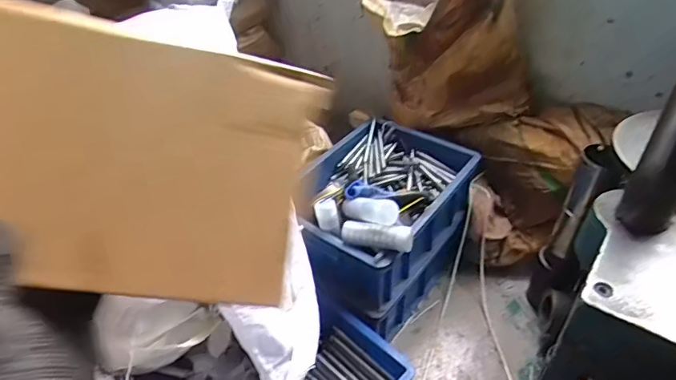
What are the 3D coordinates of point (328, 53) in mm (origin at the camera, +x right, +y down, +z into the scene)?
(-31, -454, 1565)

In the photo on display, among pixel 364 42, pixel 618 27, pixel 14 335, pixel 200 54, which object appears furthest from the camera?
pixel 364 42

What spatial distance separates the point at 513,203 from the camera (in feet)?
3.709

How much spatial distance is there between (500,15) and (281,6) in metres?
0.773

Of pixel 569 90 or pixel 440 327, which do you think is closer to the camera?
pixel 440 327

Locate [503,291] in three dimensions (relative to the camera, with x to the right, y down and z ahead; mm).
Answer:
(393, 241, 1119)

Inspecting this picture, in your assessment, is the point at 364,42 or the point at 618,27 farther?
the point at 364,42

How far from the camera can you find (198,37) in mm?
1015

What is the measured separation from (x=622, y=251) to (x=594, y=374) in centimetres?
16.4

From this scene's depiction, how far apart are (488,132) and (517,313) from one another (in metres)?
0.438

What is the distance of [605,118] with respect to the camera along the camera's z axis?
1100mm

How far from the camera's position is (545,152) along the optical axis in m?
1.052

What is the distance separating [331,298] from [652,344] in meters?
0.542

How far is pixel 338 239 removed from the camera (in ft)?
2.809

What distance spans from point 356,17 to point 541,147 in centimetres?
69.1

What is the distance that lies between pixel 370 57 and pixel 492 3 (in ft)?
1.647

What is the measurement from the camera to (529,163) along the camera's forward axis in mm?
1113

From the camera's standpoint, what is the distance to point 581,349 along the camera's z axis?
1.971ft

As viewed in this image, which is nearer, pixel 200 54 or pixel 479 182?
pixel 200 54

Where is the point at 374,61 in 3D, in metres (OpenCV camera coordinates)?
(0.115, -0.404, 1.479)

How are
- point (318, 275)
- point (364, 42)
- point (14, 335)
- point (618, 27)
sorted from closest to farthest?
1. point (14, 335)
2. point (318, 275)
3. point (618, 27)
4. point (364, 42)

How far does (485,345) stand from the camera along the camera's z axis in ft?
3.366

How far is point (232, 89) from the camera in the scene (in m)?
0.347
